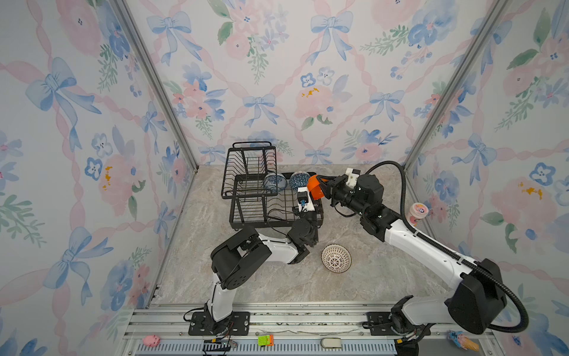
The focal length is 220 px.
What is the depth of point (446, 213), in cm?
95.4
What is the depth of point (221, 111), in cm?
100.6
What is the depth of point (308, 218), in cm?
73.3
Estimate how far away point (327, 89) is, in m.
0.932
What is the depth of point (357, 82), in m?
0.910
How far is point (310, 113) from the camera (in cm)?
101.7
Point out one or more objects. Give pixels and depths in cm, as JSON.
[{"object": "blue floral bowl", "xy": [274, 182], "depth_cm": 111.4}, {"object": "pink yogurt cup", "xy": [418, 210], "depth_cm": 91.9}]
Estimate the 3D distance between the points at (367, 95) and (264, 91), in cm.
44.4
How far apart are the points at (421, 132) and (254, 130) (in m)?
0.815
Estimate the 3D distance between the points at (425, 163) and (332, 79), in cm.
63.6
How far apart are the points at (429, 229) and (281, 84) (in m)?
0.933
